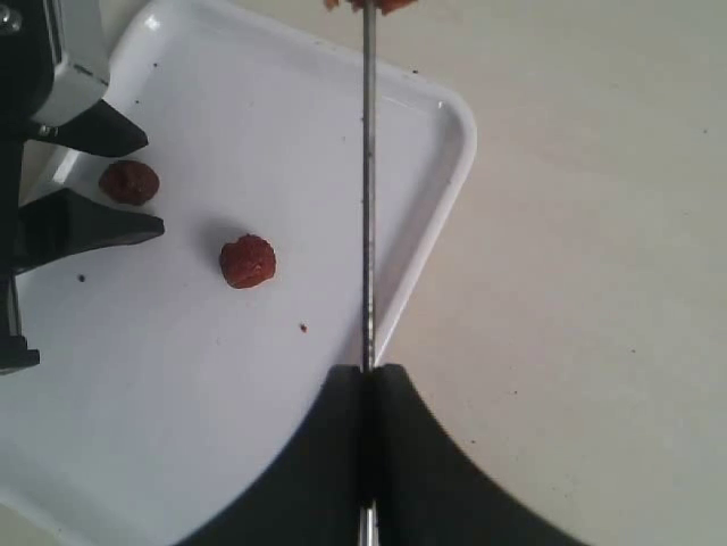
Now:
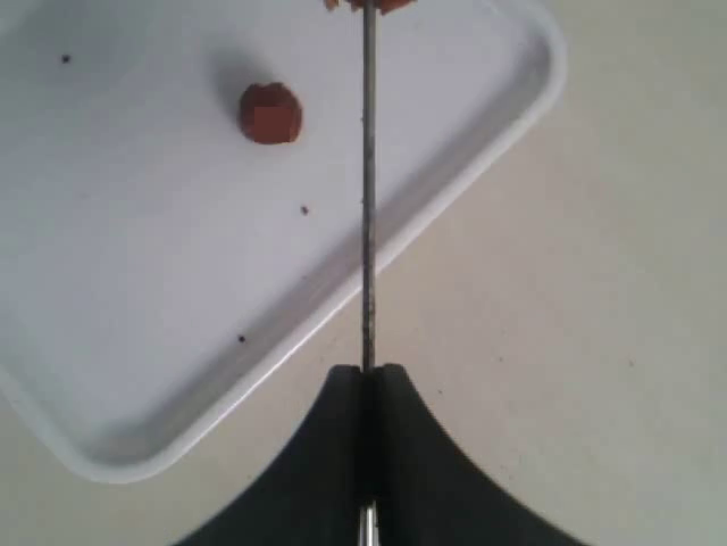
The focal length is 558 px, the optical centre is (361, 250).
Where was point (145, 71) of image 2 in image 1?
[143, 263]
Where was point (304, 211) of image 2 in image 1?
[303, 328]
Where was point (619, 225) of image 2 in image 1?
[577, 239]
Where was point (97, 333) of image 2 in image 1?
[171, 494]
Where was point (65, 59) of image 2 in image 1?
[80, 279]
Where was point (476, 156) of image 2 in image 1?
[427, 228]
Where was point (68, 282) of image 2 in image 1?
[137, 459]
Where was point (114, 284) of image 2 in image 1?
[172, 448]
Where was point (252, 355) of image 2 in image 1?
hidden
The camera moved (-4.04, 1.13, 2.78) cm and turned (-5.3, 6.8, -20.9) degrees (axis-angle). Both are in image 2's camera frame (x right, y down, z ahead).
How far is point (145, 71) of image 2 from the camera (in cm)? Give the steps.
Same point in image 1: (143, 263)
Lens distortion: small
Corrected for the turn = (143, 263) rotated by (5.3, -6.8, 20.9) degrees = (82, 115)
Parallax in x = 82 - 145 = -63 px
Pixels from centre = 82 - 361 = -279 px
Depth = (focal length × move right - pixels from centre × move ahead) / parallax = (558 × (-4.04) - (-279) × 2.78) / (-63) = (-2254.32 - (-775.62)) / (-63) = -1478.7 / (-63) = 23.5 cm
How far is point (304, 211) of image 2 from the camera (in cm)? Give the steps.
Same point in image 1: (303, 328)
Lens distortion: small
Corrected for the turn = (303, 328) rotated by (5.3, -6.8, 20.9) degrees = (222, 240)
Parallax in x = 222 - 304 = -82 px
Pixels from centre = 222 - 361 = -139 px
Depth = (focal length × move right - pixels from centre × move ahead) / parallax = (558 × (-4.04) - (-139) × 2.78) / (-82) = (-2254.32 - (-386.42)) / (-82) = -1867.9 / (-82) = 22.8 cm
